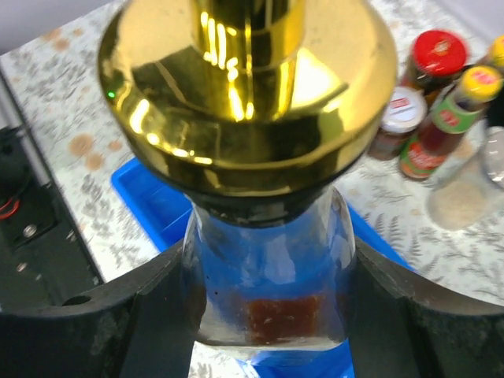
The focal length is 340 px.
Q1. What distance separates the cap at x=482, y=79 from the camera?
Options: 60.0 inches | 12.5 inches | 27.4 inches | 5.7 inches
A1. 12.5 inches

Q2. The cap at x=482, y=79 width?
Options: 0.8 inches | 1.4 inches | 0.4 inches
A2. 1.4 inches

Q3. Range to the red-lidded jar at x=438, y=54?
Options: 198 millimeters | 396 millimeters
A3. 396 millimeters

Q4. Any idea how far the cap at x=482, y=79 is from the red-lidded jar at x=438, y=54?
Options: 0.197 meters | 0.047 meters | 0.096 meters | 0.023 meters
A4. 0.096 meters

